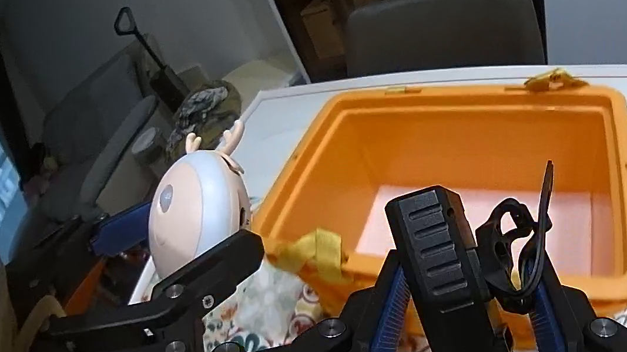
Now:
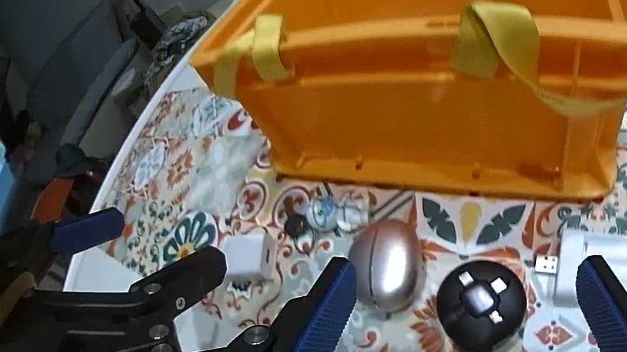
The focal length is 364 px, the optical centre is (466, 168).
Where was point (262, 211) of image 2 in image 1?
hidden
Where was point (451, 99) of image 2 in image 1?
hidden
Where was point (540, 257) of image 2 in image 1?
out of view
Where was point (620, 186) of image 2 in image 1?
hidden
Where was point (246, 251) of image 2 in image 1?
out of view
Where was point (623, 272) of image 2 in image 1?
out of view
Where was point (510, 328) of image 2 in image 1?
out of view
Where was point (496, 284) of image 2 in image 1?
out of view
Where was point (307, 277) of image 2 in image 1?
out of view
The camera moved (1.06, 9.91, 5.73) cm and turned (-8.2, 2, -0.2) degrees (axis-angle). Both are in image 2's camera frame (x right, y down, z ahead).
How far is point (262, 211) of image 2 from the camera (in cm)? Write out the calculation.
Same point in image 1: hidden, so can't triangulate
Depth by eye ≈ 29.1 cm
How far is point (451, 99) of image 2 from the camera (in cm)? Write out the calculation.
Same point in image 1: hidden, so can't triangulate
Depth by eye ≈ 19.5 cm
